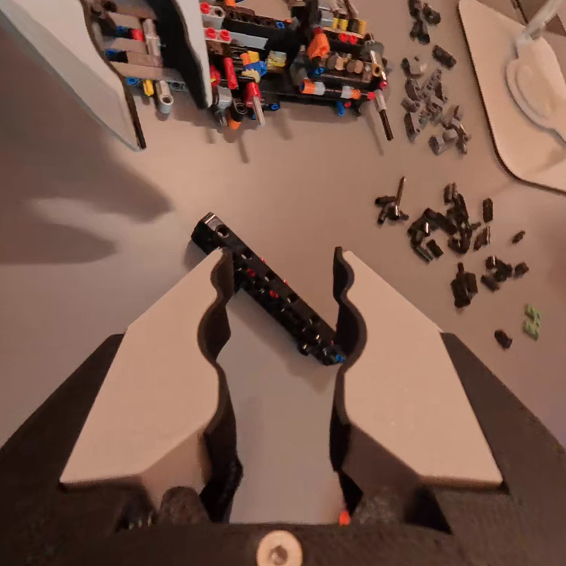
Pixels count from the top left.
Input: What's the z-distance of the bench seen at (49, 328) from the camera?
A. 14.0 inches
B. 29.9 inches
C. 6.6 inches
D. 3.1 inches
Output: C. 6.6 inches
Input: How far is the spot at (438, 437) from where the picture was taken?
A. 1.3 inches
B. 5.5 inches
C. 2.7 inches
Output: C. 2.7 inches
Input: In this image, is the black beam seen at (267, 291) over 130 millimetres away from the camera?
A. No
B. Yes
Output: B. Yes
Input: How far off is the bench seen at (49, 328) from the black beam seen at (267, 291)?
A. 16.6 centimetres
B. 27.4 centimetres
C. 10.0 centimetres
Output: C. 10.0 centimetres
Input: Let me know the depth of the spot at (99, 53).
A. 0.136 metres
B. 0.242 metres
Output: A. 0.136 metres
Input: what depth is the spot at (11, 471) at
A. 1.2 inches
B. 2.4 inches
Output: B. 2.4 inches
